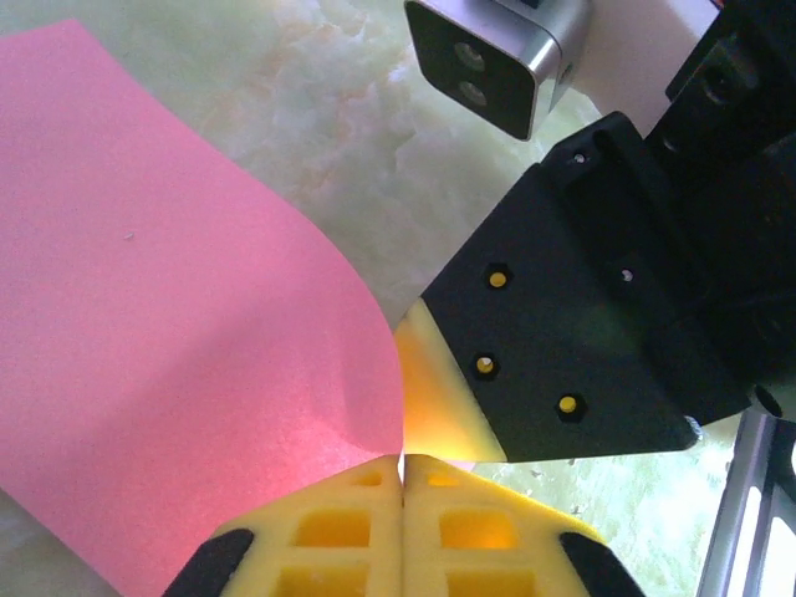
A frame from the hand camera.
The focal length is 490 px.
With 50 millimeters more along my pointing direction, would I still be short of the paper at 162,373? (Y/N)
N
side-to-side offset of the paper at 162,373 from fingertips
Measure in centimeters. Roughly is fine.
left 7
